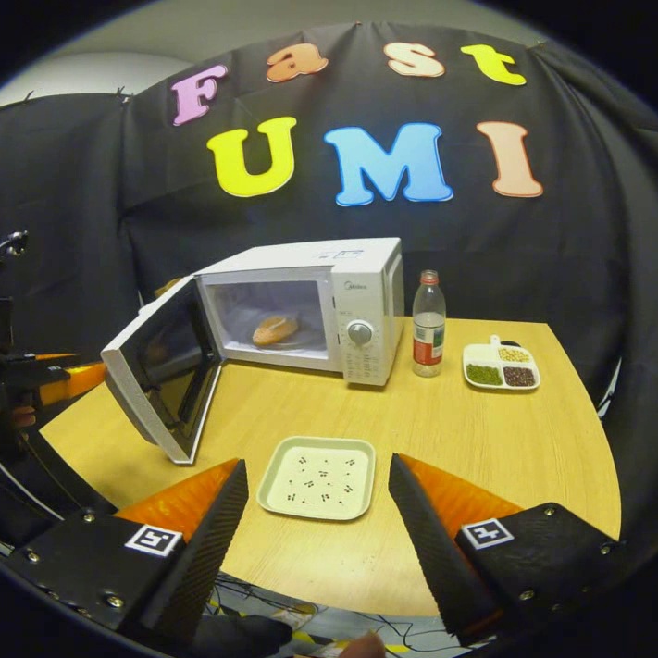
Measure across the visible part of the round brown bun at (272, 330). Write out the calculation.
Actual size ≈ 10.6 cm
Edge pixels: (253, 335), (297, 324)
Size in the image = √((297 − 253)² + (335 − 324)²) = 45 px
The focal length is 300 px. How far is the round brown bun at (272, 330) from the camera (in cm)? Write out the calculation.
Depth = focal length × actual size / size in the image = 300 × 10.6 / 45 = 70.7 cm
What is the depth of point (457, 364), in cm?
55.9
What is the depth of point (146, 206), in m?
0.91
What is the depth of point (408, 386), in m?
0.54
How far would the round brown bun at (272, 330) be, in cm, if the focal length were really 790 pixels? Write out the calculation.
Depth = focal length × actual size / size in the image = 790 × 10.6 / 45 = 186.1 cm
